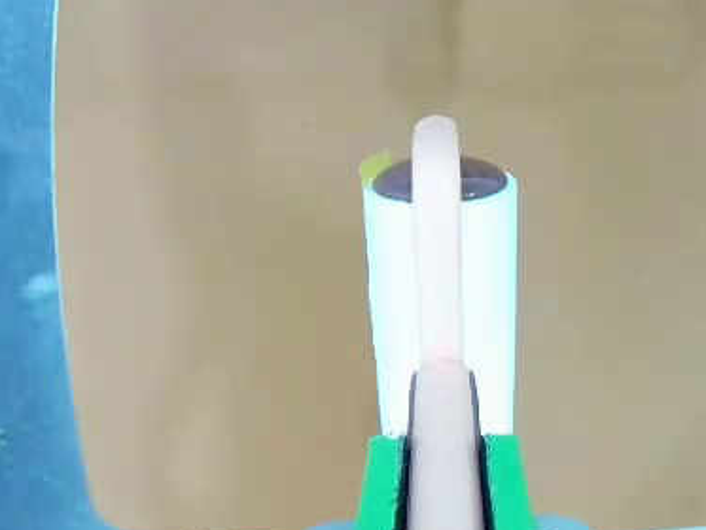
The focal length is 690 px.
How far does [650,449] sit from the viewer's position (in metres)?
0.529

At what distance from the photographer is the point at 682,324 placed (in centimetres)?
50.3

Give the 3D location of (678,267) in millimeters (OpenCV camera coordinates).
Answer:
(253, 1, 493)

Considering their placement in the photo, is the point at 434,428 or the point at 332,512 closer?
the point at 434,428

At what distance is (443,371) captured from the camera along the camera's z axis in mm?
150

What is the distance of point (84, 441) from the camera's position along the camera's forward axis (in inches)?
20.76

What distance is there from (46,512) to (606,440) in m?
1.449

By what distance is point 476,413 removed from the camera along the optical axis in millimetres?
145

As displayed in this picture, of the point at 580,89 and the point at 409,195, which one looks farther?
the point at 580,89

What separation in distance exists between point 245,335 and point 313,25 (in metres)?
0.230

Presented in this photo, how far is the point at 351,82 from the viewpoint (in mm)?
468

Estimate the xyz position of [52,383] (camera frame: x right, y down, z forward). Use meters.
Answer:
(-0.678, 0.255, 1.424)

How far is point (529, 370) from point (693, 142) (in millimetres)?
218

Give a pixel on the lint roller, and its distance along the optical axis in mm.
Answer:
(438,275), 148 mm

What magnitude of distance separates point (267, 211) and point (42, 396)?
1.191m

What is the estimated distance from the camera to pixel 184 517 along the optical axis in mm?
544

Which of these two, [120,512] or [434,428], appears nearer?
[434,428]

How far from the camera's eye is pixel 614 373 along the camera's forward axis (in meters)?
0.513
